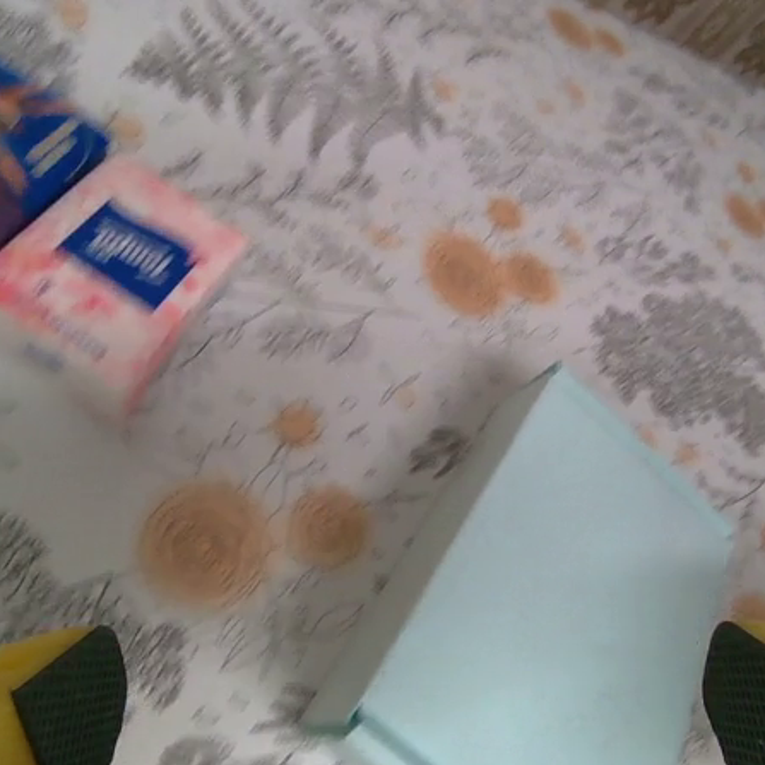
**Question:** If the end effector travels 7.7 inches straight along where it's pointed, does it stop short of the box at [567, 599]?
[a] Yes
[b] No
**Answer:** b

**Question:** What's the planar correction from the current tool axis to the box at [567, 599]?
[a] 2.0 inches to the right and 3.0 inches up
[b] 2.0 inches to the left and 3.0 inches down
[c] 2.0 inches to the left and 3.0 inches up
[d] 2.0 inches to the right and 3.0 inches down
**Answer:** d

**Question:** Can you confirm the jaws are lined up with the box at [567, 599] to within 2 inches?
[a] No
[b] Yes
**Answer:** a

